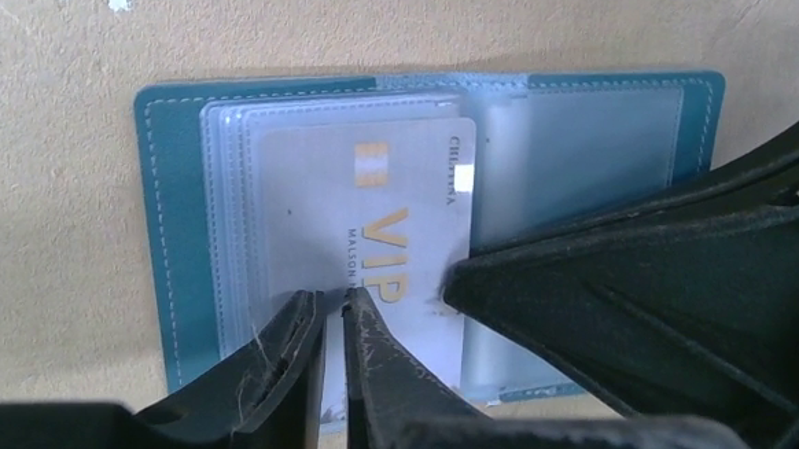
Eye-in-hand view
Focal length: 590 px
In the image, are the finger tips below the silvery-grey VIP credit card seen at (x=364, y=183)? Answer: yes
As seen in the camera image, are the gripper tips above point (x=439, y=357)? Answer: yes
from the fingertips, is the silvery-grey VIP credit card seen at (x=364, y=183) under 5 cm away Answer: yes
